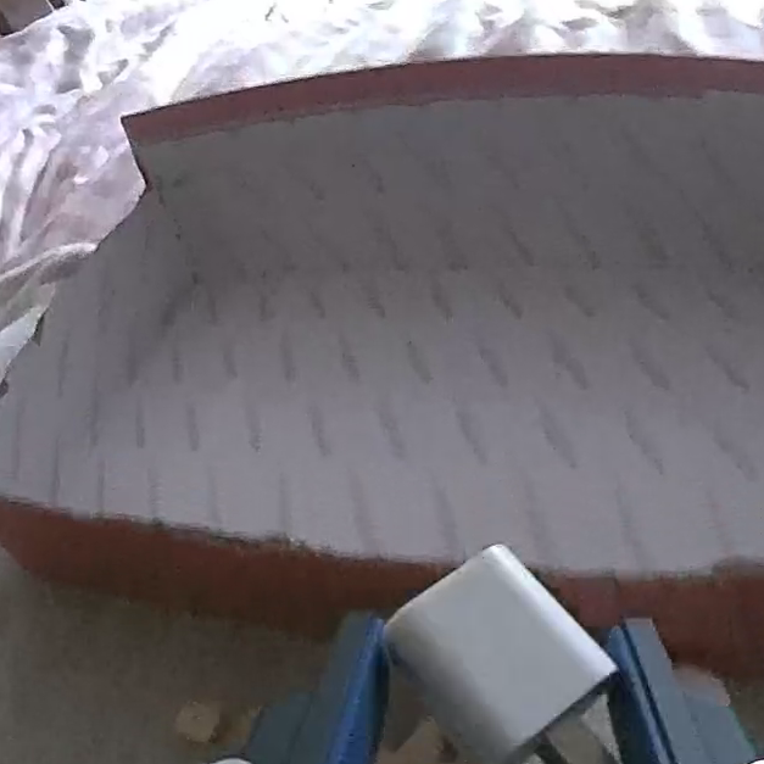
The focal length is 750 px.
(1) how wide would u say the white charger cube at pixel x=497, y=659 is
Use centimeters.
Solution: around 2.6 centimeters
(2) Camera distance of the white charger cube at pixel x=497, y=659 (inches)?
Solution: around 4.2 inches
